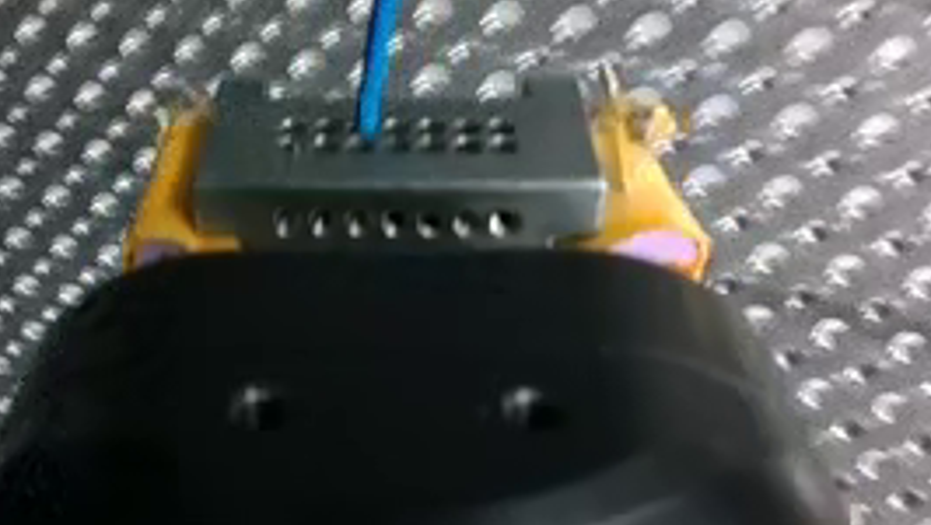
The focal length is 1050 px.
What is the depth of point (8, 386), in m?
0.436
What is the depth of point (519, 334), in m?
0.085
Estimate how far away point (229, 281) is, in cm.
9.2
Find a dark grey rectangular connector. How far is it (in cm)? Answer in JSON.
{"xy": [477, 173], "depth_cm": 12.4}
